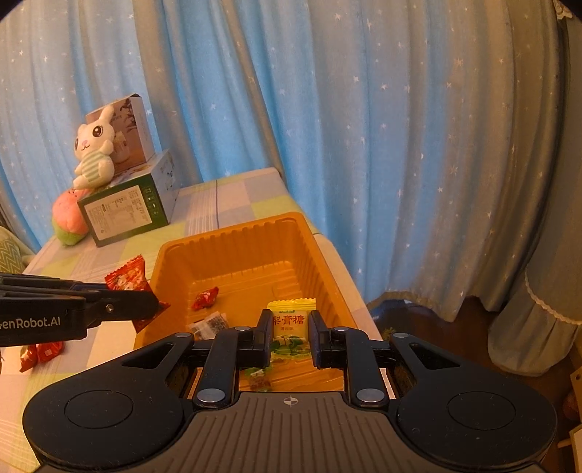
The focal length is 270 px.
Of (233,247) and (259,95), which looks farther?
(259,95)

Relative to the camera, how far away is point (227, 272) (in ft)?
1.329

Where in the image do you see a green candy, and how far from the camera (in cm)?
(259, 377), 25.0 cm

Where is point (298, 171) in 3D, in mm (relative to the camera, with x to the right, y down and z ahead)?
(28, -258, 844)

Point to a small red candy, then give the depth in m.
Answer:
(206, 297), 0.346 m

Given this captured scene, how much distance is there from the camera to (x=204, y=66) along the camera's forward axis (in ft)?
2.142

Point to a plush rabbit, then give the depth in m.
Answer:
(93, 153), 0.466 m

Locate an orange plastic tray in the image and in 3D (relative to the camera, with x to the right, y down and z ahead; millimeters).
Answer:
(233, 237), at (-81, -22, 388)

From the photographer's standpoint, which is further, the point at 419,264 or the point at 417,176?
the point at 419,264

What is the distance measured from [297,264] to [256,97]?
1.662 ft

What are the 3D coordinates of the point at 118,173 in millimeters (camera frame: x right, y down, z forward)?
(-433, -198, 570)

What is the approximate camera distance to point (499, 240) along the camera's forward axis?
903 mm

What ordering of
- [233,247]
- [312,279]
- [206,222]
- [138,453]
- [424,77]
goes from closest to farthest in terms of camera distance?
1. [138,453]
2. [312,279]
3. [233,247]
4. [206,222]
5. [424,77]

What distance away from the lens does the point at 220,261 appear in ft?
1.303

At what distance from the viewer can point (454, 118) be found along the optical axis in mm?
667

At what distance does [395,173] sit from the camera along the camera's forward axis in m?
0.831

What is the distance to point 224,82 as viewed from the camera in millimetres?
698

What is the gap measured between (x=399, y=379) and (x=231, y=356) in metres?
0.052

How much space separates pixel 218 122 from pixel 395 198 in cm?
64.7

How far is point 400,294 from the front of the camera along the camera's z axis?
118.1 centimetres

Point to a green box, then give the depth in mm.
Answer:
(124, 213), 522 mm

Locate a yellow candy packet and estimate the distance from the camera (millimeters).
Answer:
[291,320], 138 millimeters

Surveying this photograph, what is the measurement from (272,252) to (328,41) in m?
0.610
